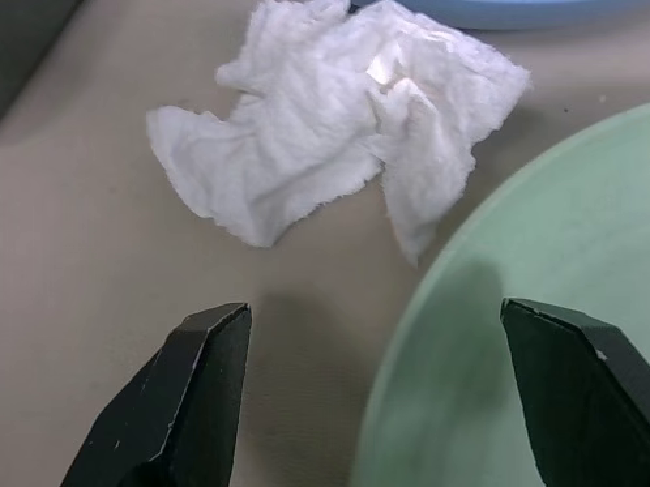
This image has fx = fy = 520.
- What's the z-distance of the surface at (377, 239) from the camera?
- 0.121 m.
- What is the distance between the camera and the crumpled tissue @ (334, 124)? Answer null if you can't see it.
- 0.106 m.
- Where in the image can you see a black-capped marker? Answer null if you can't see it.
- null
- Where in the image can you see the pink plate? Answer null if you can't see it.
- null
